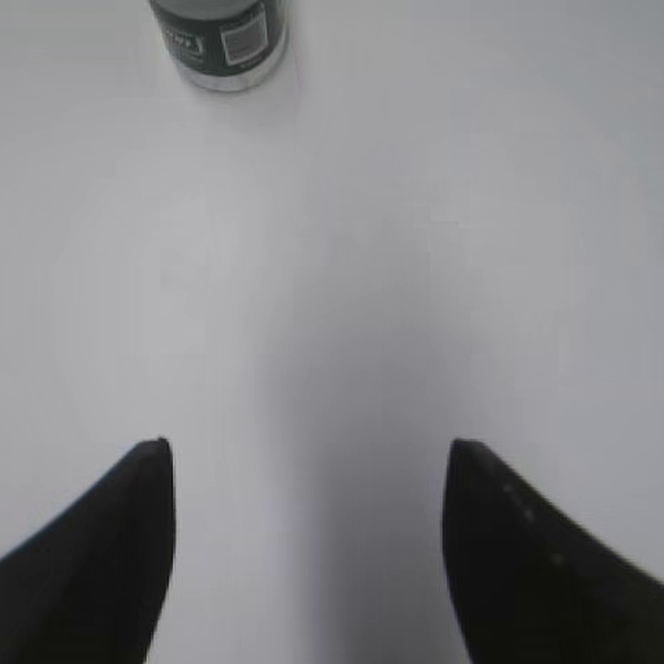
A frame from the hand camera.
**Question:** The bottle — how far ahead of the fingertips along the approach axis in cm?
**Answer:** I'd say 21.8 centimetres.

**Question:** In which lateral direction, left or right, does the bottle sit relative to the gripper?
**Answer:** My answer: left.

**Question:** Please tell me how far I should go up or down in the gripper's own frame to center on the bottle. (in cm)
**Answer:** It's 7.7 centimetres up.

